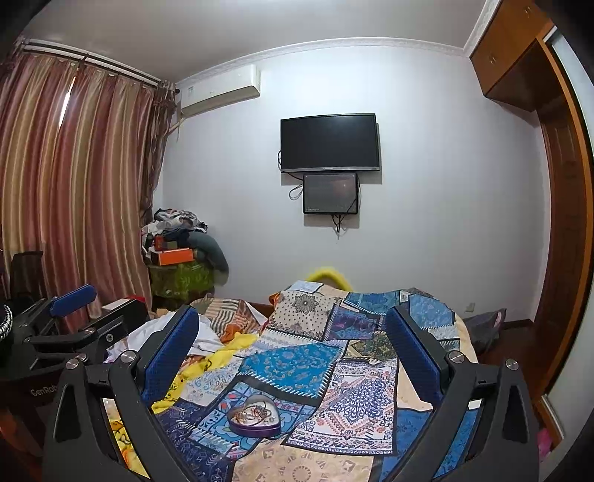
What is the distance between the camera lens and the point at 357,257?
1.64 meters

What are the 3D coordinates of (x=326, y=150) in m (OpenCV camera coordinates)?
(0.270, -0.679, 1.531)

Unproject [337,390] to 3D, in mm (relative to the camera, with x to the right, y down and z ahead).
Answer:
(107, 323, 427)

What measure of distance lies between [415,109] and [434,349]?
6.207 ft

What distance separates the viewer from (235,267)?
1.96m

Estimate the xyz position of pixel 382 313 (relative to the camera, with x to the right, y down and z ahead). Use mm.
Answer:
(396, 290, 892)

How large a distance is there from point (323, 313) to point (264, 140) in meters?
1.47

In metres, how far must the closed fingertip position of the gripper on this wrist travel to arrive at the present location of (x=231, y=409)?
0.37

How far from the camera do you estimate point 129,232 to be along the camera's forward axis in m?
1.61

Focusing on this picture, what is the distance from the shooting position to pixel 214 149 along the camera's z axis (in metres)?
1.89

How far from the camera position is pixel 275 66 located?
1.60 metres

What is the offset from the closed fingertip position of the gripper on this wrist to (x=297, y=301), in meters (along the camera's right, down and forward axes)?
(0.031, 0.188, 0.769)

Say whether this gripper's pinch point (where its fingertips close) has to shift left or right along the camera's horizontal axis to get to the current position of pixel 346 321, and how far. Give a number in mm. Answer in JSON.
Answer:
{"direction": "right", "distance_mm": 225}

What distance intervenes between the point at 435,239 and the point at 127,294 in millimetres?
2450

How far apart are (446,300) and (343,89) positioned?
1.86 metres

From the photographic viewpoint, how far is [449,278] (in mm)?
1434

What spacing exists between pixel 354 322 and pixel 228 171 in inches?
62.73

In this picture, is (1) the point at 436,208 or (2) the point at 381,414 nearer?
(2) the point at 381,414

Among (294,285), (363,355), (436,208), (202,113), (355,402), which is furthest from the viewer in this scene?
(202,113)

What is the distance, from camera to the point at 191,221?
1777 mm

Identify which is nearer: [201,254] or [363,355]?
[363,355]

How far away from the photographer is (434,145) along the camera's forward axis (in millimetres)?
1338

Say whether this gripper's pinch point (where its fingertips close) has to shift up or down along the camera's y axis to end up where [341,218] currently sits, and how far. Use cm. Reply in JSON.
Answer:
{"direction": "up", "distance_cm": 23.0}

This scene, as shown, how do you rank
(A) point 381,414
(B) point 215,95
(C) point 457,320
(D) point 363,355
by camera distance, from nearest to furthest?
(A) point 381,414
(D) point 363,355
(C) point 457,320
(B) point 215,95

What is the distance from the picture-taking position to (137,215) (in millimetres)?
1706

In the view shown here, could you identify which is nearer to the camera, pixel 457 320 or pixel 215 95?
pixel 457 320

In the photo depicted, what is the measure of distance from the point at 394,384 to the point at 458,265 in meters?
1.47
